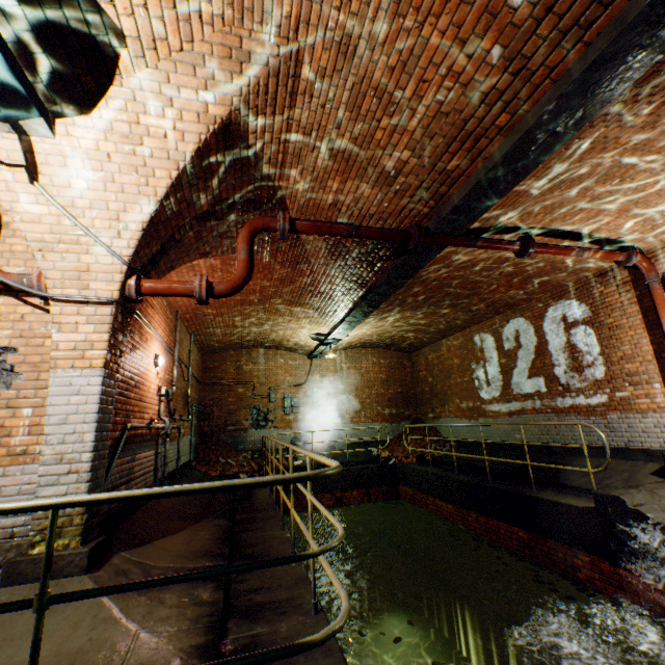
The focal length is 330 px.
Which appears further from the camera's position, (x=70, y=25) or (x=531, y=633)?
(x=531, y=633)

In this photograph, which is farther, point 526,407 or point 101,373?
point 526,407

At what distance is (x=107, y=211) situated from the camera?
3482 millimetres

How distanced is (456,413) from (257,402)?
777 centimetres

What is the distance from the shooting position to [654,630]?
177 inches

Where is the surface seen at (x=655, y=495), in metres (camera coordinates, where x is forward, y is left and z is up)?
(4.94, -4.79, -2.41)

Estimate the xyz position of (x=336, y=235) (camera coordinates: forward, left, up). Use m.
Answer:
(4.73, -0.05, 1.38)

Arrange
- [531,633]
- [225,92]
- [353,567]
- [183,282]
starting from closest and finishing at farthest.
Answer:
[225,92], [183,282], [531,633], [353,567]

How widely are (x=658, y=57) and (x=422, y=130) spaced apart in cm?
193

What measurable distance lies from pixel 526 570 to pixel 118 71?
9.65 metres

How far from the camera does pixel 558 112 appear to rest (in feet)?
10.4

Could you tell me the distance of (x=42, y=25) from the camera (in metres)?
2.43

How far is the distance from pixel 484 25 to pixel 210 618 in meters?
5.30

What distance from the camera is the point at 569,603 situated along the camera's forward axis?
5656 mm

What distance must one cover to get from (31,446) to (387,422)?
1293 centimetres

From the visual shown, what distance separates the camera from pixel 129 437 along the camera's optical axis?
4.91 meters

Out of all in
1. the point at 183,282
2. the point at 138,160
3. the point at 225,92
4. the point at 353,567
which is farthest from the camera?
the point at 353,567

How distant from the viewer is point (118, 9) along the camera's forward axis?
2463 millimetres

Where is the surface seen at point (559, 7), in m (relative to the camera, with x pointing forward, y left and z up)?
(2.55, -1.74, 2.49)

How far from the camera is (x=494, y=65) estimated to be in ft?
9.80

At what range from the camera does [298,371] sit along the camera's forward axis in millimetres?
14320

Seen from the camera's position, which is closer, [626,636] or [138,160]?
[138,160]

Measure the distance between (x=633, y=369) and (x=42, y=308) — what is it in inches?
388
